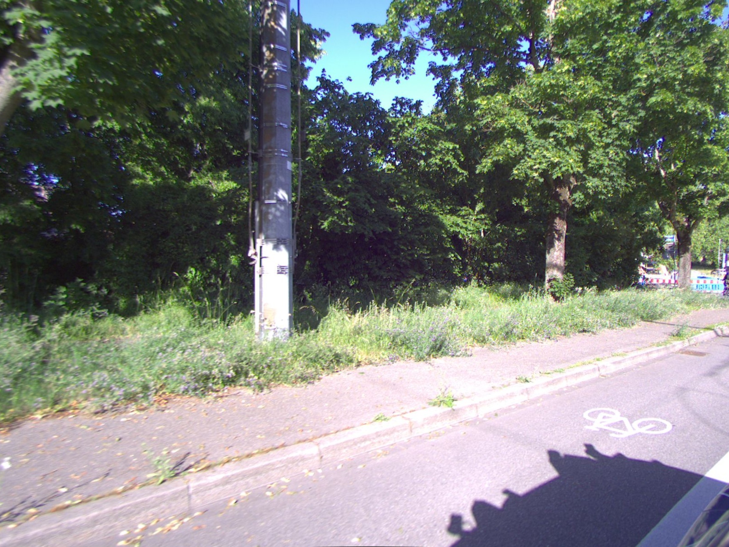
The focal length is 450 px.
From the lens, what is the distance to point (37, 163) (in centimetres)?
987

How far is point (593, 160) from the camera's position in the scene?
1156 cm

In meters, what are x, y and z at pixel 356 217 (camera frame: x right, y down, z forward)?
(-0.22, -1.44, 12.10)

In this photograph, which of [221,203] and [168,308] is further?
[221,203]

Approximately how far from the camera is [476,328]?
827 centimetres

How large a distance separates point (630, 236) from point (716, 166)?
12.4m

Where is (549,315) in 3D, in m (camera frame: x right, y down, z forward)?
(4.03, 0.87, 9.79)

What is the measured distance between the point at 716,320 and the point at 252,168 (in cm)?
1272

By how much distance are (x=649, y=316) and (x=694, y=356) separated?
4698mm

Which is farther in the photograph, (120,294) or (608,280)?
(608,280)

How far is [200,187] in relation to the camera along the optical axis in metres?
12.6

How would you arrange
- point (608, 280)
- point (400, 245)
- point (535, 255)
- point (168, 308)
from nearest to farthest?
point (168, 308) < point (400, 245) < point (535, 255) < point (608, 280)

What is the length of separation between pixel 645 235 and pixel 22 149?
29251mm

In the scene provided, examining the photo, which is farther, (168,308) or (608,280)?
(608,280)

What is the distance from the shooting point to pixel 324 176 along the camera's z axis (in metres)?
13.0

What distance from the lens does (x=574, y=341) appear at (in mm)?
8478

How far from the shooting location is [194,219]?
11651mm

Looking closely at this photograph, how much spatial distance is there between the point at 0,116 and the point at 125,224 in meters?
8.09

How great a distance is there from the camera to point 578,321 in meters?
9.89

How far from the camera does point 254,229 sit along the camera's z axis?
6.55m

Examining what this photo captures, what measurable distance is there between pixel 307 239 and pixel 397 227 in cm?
273

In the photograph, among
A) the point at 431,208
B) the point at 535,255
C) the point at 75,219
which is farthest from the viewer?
the point at 535,255

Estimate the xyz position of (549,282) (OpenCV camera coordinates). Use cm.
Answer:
(507, 23, 1234)
